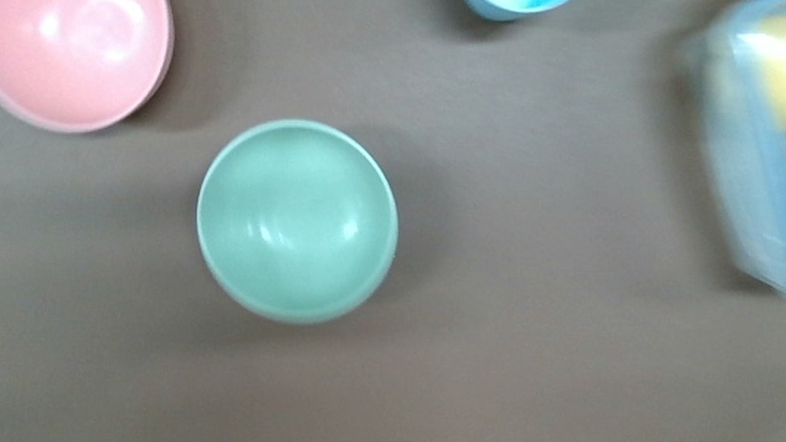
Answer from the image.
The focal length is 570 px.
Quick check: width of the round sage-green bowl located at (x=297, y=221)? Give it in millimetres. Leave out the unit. 138
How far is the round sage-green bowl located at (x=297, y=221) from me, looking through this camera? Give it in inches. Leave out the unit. 16.6
